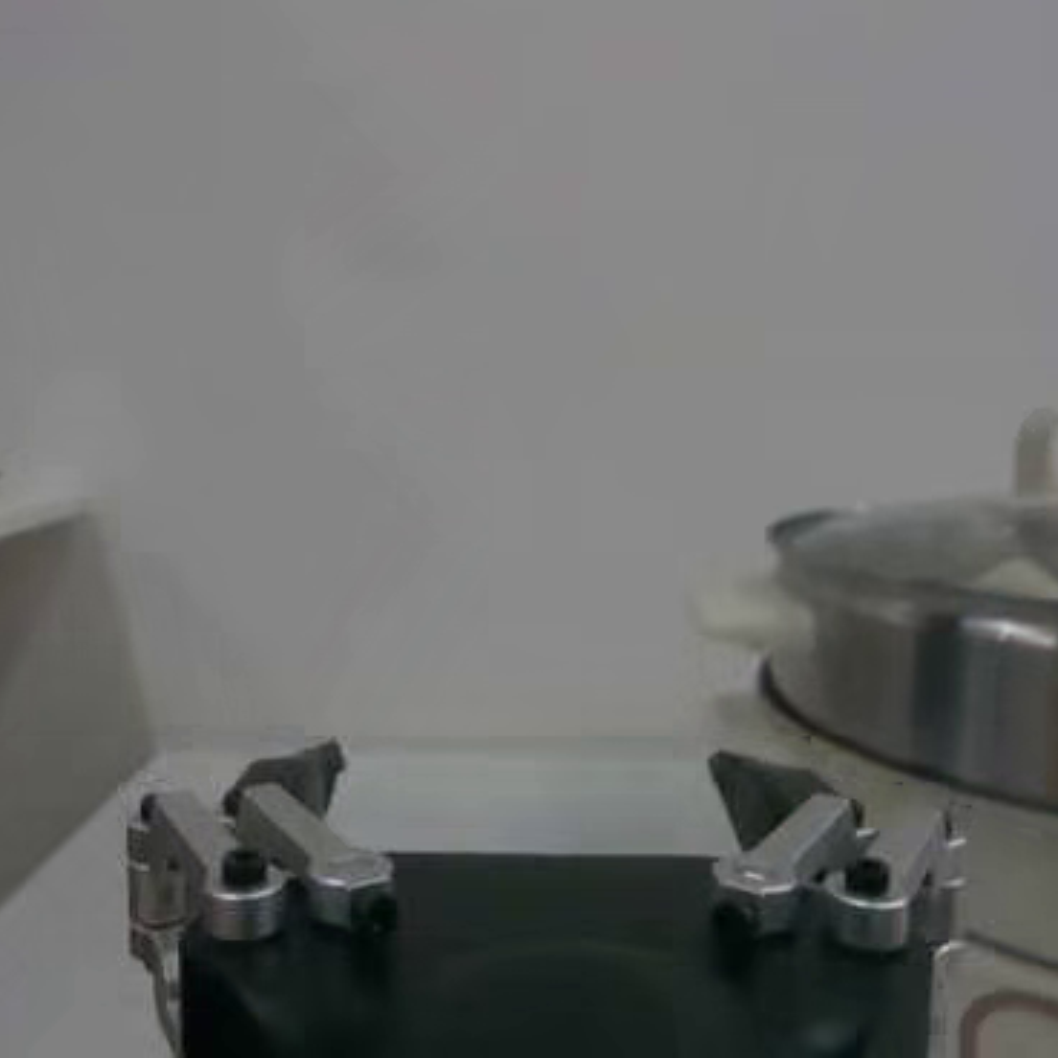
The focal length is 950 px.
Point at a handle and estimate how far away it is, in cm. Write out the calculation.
Pixel: (748, 616)
Edge pixels: (696, 625), (803, 606)
Size in pixels = √((803 - 696)² + (625 - 606)²) = 109 px
Physical size ≈ 4.6 cm
Depth = focal length × physical size / size in pixels = 950 × 4.6 / 109 = 40.1 cm
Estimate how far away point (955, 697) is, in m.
0.333
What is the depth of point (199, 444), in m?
0.746
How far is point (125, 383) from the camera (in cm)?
74.4
